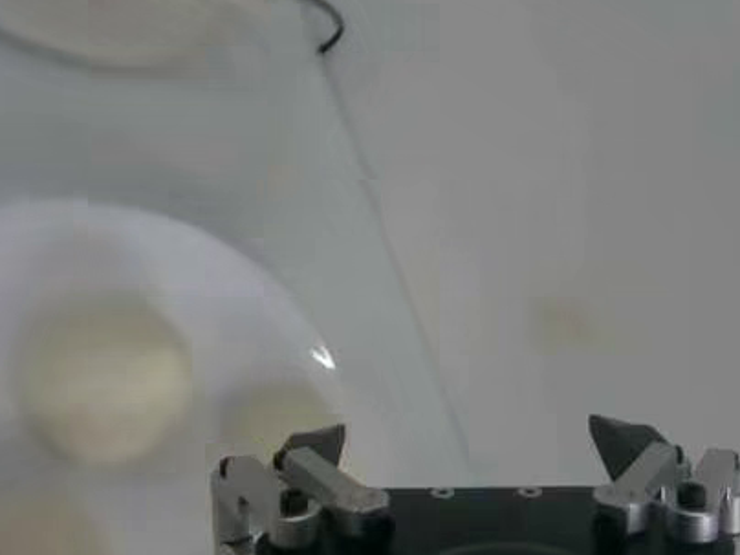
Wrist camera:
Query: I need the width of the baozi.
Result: ~83 millimetres
